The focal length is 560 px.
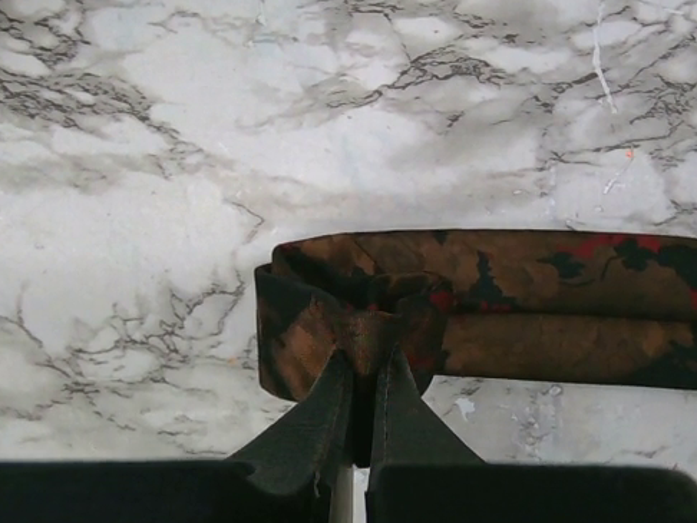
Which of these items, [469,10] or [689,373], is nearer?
[689,373]

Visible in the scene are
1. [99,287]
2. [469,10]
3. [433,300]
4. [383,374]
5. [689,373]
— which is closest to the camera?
[383,374]

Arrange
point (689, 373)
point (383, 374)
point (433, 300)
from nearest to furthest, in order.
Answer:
point (383, 374), point (433, 300), point (689, 373)

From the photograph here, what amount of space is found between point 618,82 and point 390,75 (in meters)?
0.085

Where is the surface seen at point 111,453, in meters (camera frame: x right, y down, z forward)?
(-0.099, 0.080, 0.238)

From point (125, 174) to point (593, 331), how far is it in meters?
0.189

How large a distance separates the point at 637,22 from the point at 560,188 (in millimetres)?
66

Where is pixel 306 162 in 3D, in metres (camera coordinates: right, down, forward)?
(-0.016, -0.038, 0.222)

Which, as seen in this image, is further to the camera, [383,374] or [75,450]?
[75,450]

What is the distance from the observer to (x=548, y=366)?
0.199 metres

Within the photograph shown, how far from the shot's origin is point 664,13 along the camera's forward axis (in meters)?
0.200

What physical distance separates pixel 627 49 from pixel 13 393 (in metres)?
0.280

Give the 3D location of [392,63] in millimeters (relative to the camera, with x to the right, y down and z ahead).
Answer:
(17, -75, 216)

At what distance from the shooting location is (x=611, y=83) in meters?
0.204

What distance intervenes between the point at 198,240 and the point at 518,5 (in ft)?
0.496

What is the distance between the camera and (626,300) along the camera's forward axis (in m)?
0.186

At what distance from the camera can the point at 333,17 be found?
0.219 metres

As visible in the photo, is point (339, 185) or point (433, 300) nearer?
point (433, 300)

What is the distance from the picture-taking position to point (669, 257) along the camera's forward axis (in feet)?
0.605

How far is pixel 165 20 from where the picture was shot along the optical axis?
228 mm

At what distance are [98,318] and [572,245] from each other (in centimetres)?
18.8

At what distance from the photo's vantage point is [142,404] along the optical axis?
0.235 meters

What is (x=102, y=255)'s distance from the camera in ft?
0.771
